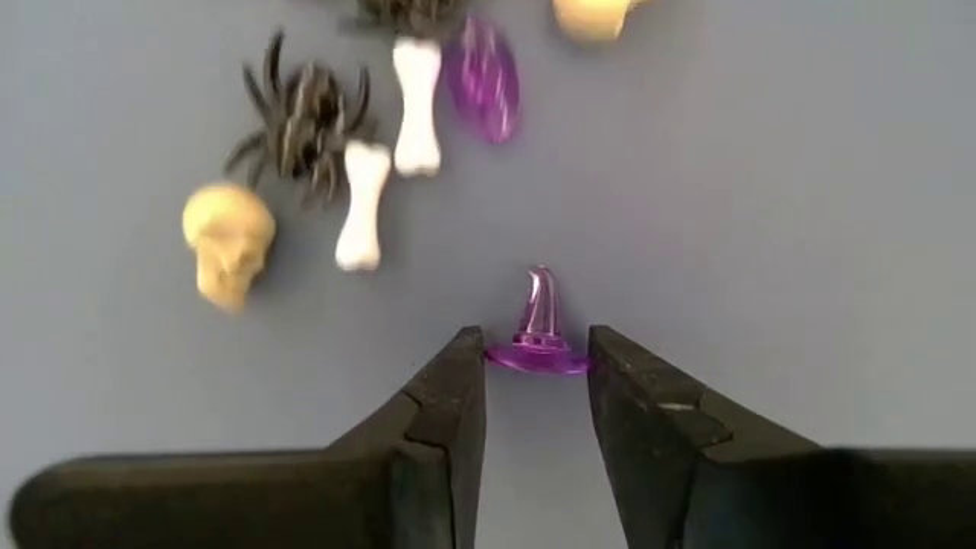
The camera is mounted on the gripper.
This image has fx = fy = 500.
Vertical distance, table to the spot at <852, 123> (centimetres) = 0.0
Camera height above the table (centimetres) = 10.6
